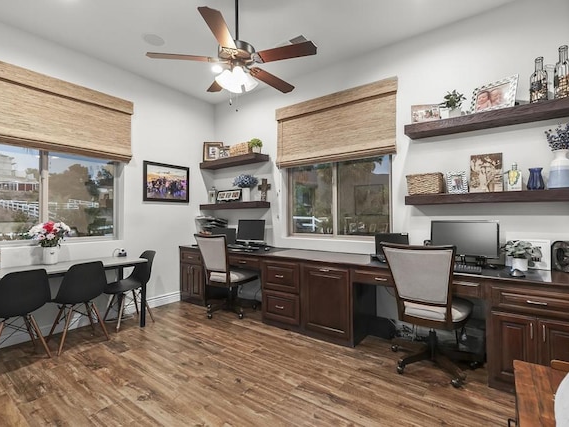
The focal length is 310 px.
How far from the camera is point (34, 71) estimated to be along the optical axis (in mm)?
3310

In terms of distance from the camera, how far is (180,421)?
1970 mm

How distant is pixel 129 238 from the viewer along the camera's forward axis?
413 cm

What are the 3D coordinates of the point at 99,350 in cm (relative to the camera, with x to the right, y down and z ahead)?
(-178, 132, 299)

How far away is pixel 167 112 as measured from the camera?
181 inches

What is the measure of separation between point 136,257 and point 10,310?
5.29 ft

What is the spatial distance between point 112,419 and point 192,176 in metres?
3.53

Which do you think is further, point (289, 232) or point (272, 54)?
point (289, 232)

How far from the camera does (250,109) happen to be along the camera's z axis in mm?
4735

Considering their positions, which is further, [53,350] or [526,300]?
[53,350]

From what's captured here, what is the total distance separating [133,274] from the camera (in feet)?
12.7

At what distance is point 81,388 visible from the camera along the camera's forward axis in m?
2.34

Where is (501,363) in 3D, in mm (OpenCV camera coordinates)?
(1593, 1100, 2212)

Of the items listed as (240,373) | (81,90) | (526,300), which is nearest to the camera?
(526,300)

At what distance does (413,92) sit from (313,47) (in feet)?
4.75

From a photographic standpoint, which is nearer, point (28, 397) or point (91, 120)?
point (28, 397)

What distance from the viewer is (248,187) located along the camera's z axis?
15.1 ft

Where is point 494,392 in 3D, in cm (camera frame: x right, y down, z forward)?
(153, 130, 220)

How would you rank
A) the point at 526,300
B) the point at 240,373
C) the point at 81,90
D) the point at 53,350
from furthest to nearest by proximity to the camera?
the point at 81,90 > the point at 53,350 > the point at 240,373 > the point at 526,300

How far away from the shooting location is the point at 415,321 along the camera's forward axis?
2.44 m

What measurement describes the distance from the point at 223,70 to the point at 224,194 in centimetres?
242

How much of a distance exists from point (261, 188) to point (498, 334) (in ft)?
10.7

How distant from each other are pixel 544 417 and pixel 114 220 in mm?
4509
